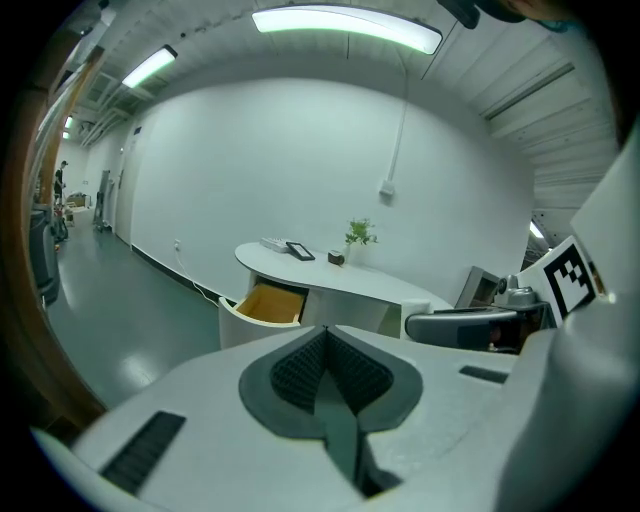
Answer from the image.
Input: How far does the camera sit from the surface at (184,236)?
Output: 1157 millimeters
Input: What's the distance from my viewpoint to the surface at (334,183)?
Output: 1000 millimeters
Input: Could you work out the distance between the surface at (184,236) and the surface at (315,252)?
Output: 1298 millimeters
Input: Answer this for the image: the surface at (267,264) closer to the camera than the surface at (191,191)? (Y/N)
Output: Y
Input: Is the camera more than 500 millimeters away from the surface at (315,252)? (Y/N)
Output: Y
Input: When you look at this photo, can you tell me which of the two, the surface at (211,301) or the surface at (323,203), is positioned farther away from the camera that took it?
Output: the surface at (211,301)
